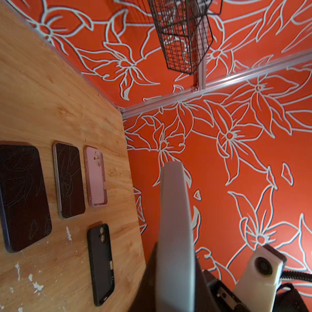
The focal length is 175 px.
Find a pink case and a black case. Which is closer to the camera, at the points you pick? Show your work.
Pink case: at (95, 178), depth ≈ 48.0 cm
Black case: at (100, 264), depth ≈ 41.0 cm
Depths: 41.0 < 48.0
Closer to the camera: black case
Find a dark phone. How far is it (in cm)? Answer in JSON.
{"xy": [21, 197], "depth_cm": 26.8}
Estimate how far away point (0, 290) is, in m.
0.222
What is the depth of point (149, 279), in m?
0.066
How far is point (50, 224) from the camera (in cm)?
30.6
